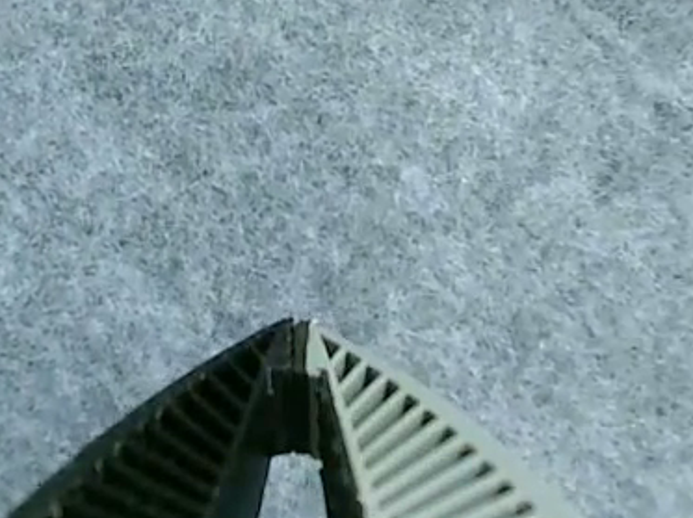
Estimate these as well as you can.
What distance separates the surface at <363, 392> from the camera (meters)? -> 0.111 meters, roughly.
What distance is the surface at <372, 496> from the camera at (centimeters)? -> Somewhere near 9.2 centimeters.
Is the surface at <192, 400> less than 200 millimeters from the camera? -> Yes.
